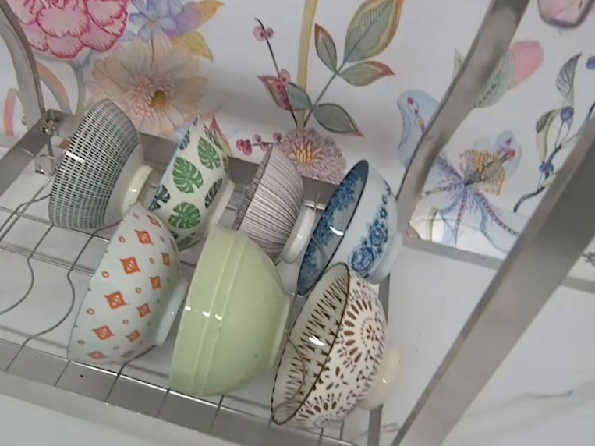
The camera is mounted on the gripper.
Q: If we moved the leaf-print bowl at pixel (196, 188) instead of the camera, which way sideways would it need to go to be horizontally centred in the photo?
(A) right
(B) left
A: A
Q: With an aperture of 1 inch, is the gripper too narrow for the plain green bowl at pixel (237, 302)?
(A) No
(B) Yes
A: B
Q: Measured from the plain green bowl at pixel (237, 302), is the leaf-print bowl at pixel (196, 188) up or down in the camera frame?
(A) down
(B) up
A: B
